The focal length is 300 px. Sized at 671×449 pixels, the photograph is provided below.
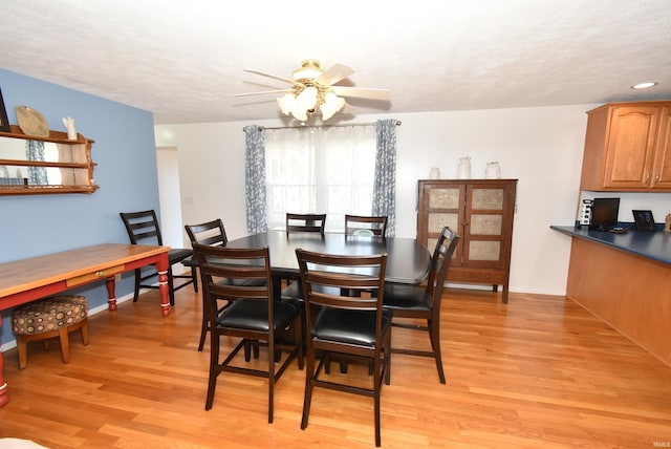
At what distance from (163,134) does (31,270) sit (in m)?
3.29

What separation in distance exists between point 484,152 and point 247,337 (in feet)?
11.3

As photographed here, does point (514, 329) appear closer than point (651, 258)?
No

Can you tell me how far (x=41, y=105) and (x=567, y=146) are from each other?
17.9 feet

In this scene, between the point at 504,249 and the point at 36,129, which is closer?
the point at 36,129

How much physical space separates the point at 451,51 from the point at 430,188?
5.63 ft

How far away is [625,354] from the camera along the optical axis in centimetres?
251

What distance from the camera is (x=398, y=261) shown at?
2.10 meters

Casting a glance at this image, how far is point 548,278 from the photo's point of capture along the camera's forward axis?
3.83 meters

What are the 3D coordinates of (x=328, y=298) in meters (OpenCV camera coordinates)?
(-0.04, 0.40, 1.66)

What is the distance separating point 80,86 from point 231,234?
248cm

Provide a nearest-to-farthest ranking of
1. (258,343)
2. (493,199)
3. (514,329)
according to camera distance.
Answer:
(258,343)
(514,329)
(493,199)

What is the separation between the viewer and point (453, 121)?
12.5ft

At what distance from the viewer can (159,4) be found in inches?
62.1

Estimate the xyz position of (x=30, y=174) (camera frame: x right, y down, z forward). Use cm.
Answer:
(-261, -43, 260)

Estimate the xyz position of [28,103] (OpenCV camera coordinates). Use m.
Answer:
(-2.66, -1.05, 2.63)

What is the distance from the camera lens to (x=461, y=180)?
350cm

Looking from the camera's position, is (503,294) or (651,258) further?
(503,294)

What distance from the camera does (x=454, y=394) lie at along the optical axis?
204 cm

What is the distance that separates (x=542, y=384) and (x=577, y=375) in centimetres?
34

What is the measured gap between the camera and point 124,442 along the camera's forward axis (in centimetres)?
167

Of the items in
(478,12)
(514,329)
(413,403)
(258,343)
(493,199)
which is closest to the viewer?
(478,12)

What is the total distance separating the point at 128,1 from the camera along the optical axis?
5.09ft
